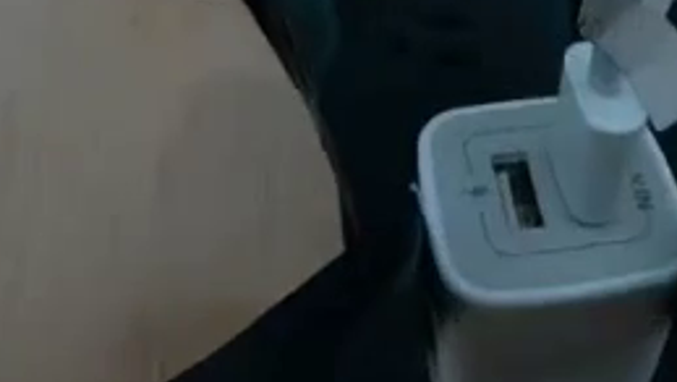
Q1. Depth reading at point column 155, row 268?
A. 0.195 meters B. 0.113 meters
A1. A. 0.195 meters

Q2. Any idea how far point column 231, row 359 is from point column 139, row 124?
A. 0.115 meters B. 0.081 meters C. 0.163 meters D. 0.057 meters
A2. C. 0.163 meters

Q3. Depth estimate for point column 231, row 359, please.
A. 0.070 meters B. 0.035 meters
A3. A. 0.070 meters

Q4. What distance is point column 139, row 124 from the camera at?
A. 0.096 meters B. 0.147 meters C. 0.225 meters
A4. C. 0.225 meters

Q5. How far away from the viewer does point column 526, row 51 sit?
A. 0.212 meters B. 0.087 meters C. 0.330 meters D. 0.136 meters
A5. D. 0.136 meters

